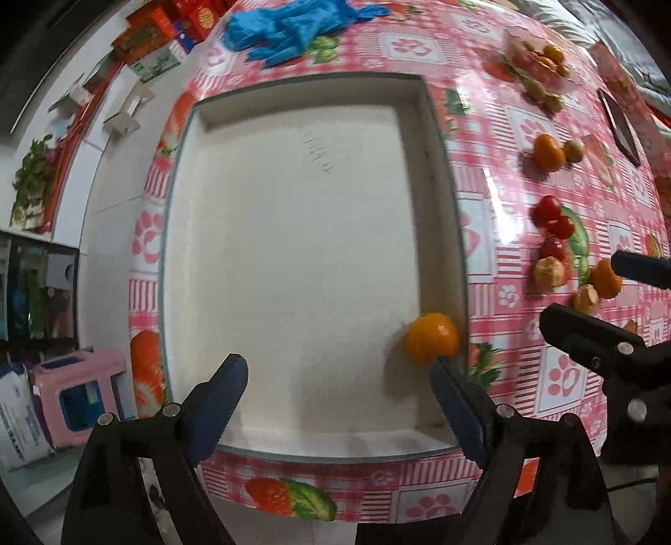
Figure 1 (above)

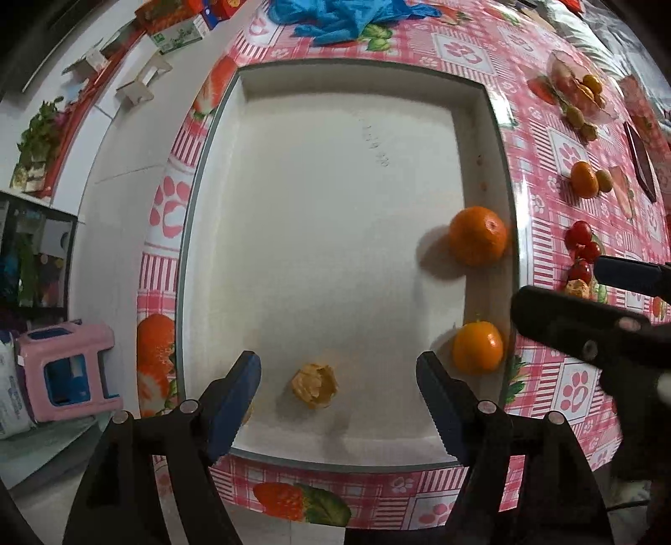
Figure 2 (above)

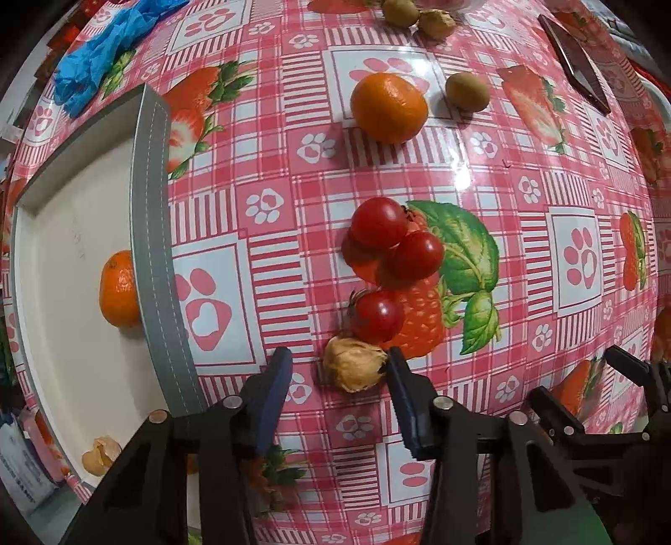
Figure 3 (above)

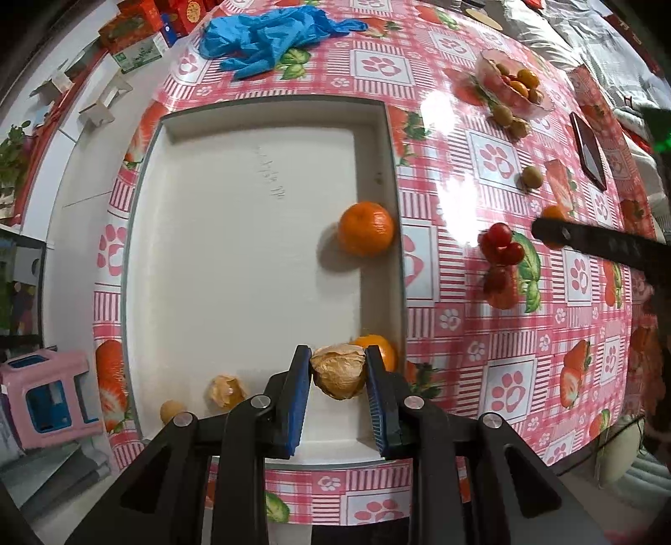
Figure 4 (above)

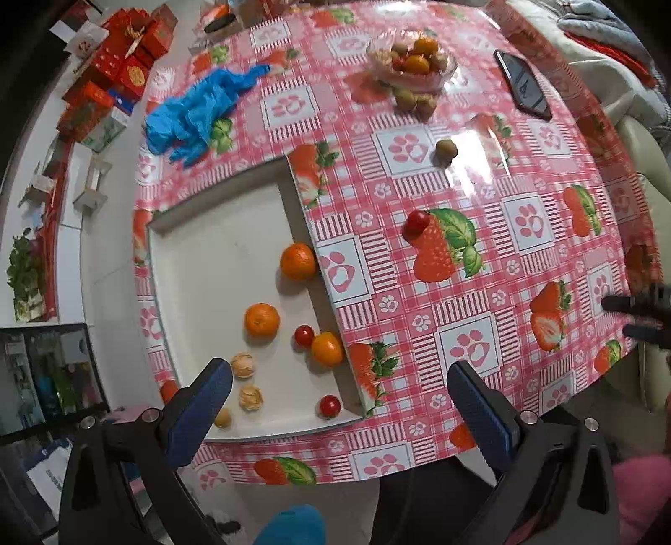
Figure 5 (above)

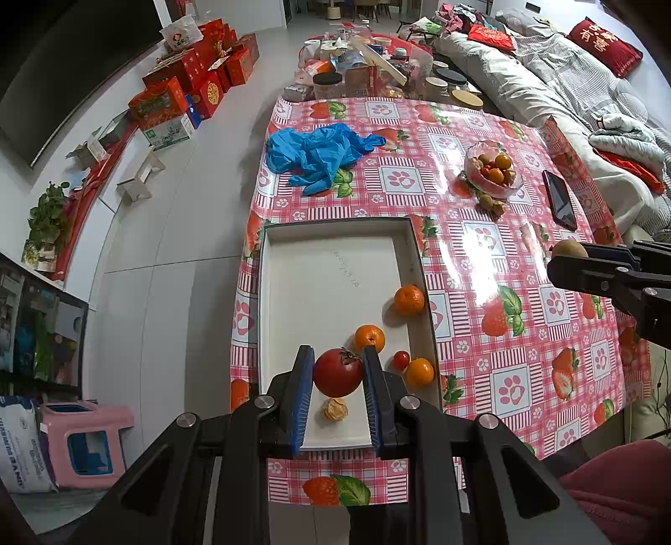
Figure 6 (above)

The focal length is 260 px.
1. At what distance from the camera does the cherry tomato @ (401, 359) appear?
29.7 centimeters.
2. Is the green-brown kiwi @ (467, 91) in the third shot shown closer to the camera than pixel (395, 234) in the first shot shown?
Yes.
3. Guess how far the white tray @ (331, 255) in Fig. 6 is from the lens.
36.3 centimeters.
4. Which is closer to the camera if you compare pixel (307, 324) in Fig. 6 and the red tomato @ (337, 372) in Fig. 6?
The red tomato @ (337, 372) in Fig. 6.
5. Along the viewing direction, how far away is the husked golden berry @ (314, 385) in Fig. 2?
14.3 centimeters.
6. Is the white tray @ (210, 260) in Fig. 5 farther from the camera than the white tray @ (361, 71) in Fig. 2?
Yes.
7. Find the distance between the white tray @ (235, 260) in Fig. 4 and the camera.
18.8 centimeters.
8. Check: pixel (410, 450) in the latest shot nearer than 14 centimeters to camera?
Yes.
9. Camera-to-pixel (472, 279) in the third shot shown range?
12.3 centimeters.
